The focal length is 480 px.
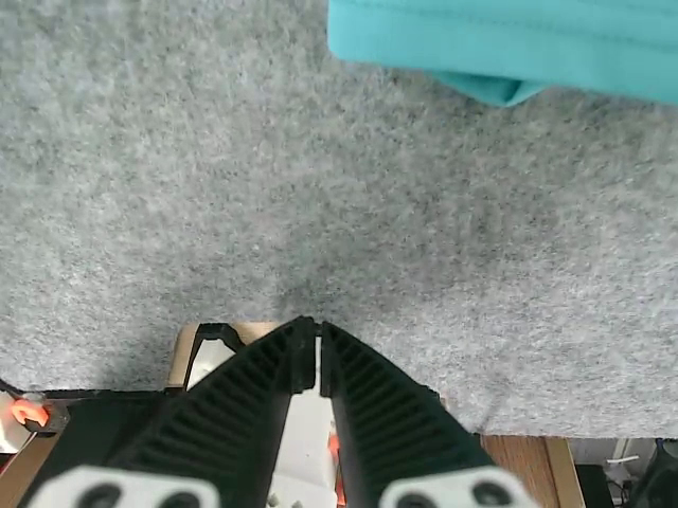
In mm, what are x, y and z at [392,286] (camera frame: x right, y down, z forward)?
(18, 13, 201)

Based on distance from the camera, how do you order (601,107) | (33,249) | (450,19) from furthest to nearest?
(33,249) → (601,107) → (450,19)

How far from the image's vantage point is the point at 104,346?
0.250 m

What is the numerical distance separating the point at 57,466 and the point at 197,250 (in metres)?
0.155

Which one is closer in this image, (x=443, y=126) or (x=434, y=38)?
(x=434, y=38)

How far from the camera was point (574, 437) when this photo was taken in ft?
0.859

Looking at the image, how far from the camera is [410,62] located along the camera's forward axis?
0.324 ft

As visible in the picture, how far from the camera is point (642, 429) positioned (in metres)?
0.246

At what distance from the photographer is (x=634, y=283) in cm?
18.7

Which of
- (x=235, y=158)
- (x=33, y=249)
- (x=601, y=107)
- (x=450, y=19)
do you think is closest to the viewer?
(x=450, y=19)

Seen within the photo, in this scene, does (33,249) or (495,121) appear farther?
(33,249)

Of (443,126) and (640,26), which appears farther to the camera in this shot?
(443,126)

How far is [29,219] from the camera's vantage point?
200mm

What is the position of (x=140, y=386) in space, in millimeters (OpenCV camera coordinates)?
(-118, 75, 270)

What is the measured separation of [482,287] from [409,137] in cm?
7.4

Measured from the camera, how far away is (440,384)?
239mm

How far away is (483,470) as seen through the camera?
0.078 meters

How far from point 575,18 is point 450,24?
2.5 centimetres

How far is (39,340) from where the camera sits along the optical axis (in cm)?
25.3

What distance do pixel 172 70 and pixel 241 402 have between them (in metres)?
0.110

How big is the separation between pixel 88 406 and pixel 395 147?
9.31 inches

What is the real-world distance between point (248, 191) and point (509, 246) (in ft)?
0.331

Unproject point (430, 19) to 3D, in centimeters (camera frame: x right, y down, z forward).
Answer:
(1.6, -4.6, 9.4)
